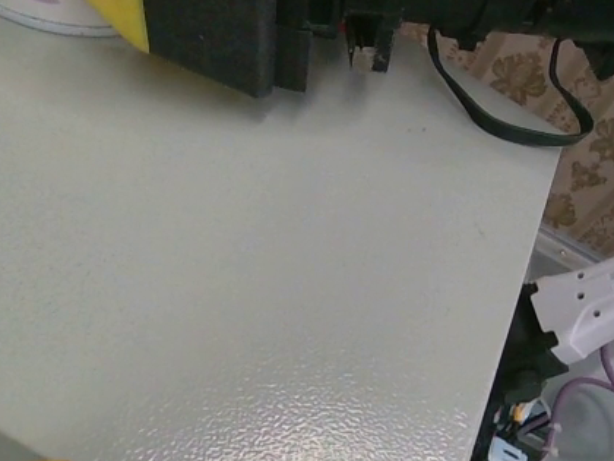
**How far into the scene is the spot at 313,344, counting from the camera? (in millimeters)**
142

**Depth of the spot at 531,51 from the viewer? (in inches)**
25

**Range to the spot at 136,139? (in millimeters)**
167

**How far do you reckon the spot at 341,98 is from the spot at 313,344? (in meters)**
0.10

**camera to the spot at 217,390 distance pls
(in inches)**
5

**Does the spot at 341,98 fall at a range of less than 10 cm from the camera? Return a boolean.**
False

